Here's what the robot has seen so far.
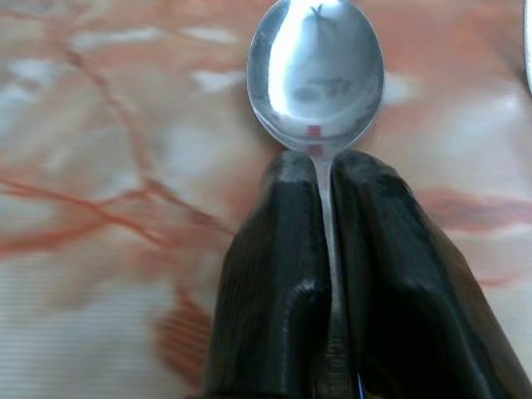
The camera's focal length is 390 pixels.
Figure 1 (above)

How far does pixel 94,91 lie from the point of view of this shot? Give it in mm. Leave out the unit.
136

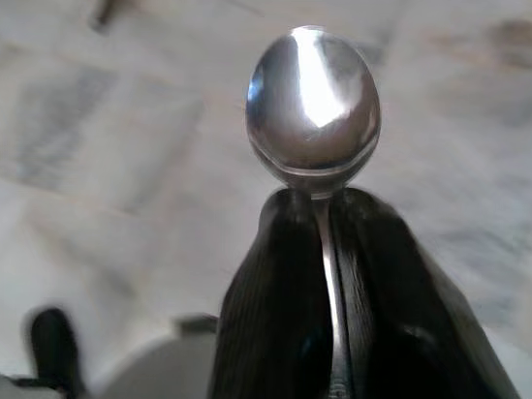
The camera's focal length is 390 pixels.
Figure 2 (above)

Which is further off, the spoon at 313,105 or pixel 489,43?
pixel 489,43

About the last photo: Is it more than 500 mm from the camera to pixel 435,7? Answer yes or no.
yes

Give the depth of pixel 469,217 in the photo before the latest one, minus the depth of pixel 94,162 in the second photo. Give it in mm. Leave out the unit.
-641

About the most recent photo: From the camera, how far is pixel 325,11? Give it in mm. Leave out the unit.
776

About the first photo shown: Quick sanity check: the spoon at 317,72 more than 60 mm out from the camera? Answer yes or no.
yes

